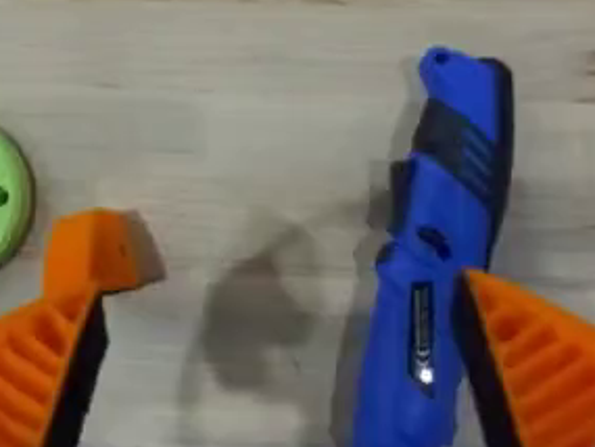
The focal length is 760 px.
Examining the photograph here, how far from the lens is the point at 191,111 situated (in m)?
0.389

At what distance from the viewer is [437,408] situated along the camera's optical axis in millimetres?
337

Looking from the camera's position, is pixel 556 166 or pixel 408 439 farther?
pixel 556 166

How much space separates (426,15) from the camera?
1.273 ft

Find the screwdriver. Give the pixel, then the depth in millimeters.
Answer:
(431,276), 341 millimeters

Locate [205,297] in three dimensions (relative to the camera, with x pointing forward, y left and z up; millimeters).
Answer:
(385, 47, -38)

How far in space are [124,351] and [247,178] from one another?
109 mm

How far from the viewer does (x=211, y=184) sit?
38.7 centimetres

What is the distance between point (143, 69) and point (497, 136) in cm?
17.8

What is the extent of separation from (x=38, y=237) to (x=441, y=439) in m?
0.222

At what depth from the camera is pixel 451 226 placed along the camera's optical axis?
1.129 ft

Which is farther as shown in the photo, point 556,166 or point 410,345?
point 556,166

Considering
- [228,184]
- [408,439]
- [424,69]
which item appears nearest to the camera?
[408,439]

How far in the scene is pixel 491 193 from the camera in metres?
0.348

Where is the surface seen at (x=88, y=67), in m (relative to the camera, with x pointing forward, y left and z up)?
(0.392, 0.108, 0.080)

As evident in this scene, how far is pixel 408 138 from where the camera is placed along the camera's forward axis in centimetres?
38.6

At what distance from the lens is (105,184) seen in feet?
1.276
